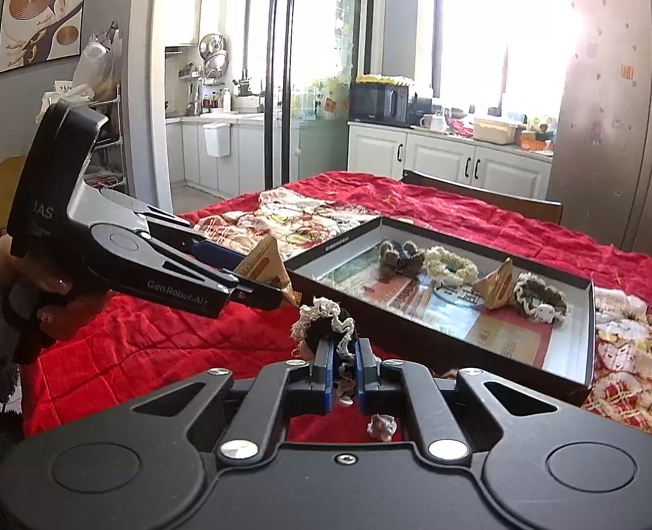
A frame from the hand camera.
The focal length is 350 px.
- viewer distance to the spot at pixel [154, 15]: 1.1 m.
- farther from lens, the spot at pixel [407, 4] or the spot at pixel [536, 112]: The spot at pixel [407, 4].
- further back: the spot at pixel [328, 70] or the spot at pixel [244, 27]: The spot at pixel [244, 27].
